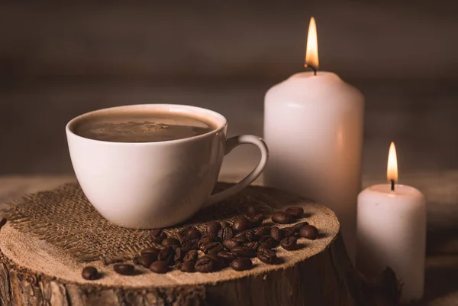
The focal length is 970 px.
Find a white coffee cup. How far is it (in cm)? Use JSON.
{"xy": [156, 170], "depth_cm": 55.2}
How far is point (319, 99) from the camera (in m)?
0.650
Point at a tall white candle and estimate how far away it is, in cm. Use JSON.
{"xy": [317, 140], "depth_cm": 65.3}
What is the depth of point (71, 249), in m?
0.550
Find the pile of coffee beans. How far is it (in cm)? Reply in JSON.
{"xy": [220, 245], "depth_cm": 55.0}
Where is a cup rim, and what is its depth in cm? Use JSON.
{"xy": [155, 106], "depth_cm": 62.7}
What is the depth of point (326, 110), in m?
0.648
